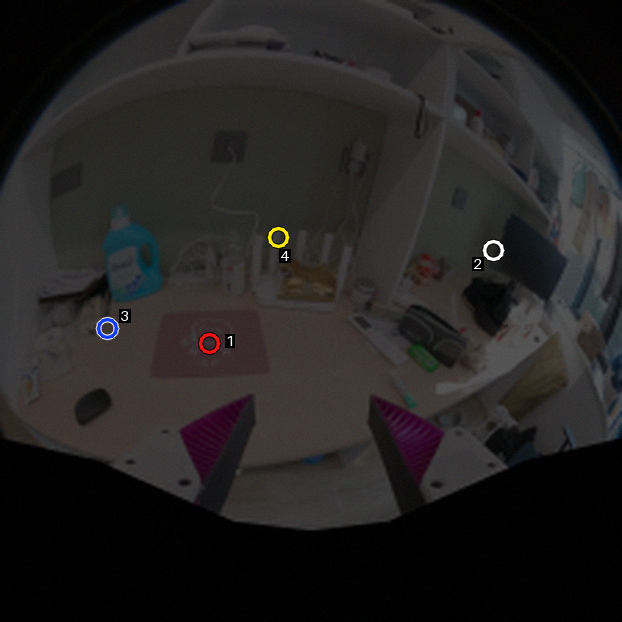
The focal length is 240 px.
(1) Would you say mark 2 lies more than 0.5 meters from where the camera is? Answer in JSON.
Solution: {"answer": true}
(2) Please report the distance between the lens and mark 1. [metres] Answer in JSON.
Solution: {"answer_m": 0.519}
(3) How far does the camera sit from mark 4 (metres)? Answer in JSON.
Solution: {"answer_m": 0.674}
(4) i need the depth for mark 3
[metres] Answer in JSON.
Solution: {"answer_m": 0.463}
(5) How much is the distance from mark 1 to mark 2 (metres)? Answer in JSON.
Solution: {"answer_m": 1.536}
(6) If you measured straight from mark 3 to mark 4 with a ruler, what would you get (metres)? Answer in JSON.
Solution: {"answer_m": 0.557}
